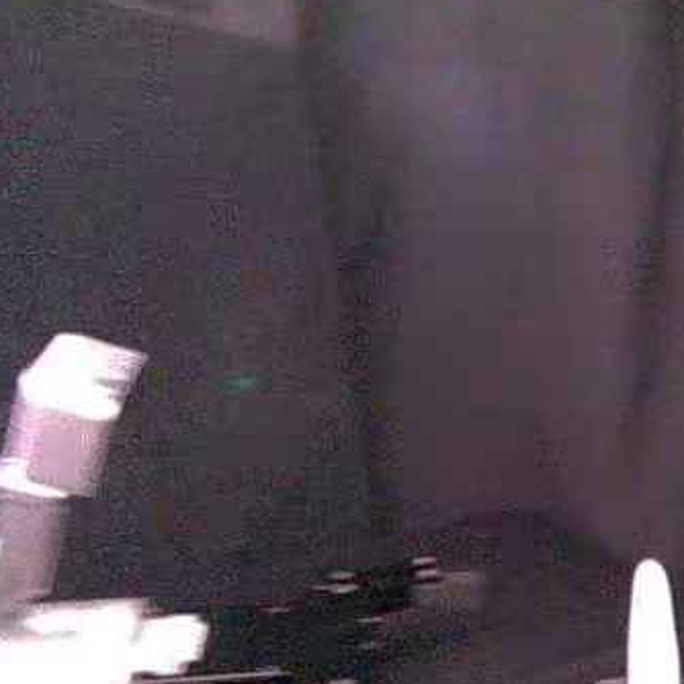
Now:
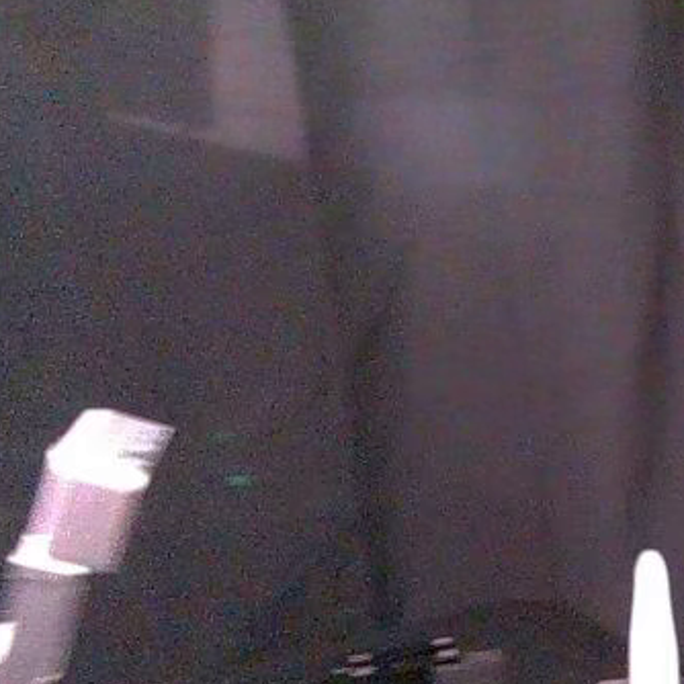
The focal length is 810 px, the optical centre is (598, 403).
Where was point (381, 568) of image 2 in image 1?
[377, 474]
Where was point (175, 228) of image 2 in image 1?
[163, 126]
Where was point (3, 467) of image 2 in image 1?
out of view
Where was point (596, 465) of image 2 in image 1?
[592, 380]
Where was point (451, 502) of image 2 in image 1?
[446, 412]
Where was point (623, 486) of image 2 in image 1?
[618, 401]
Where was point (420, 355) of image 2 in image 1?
[416, 264]
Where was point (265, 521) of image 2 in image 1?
[261, 426]
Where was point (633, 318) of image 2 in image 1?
[634, 232]
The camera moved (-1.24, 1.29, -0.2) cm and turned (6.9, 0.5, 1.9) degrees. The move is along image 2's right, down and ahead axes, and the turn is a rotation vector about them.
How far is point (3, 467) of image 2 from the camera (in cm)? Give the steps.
In image 1: out of view, so can't triangulate
Depth by eye ~ 66.6 cm
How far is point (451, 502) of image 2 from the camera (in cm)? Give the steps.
In image 1: (446, 412)
Lens distortion: small
Without the rotation = (446, 412) rotated by (-6.9, -0.5, -1.9) degrees = (439, 515)
Shift in y = 515 - 502 = 13 px
Pixels from centre = 515 - 403 = 112 px
Depth = (focal length * move down - pixels from centre * move ahead) / shift = (810 * 1.29 - 112 * (-0.2)) / 13 = (1044.9 - (-22.4)) / 13 = 1067.3 / 13 = 82.1 cm
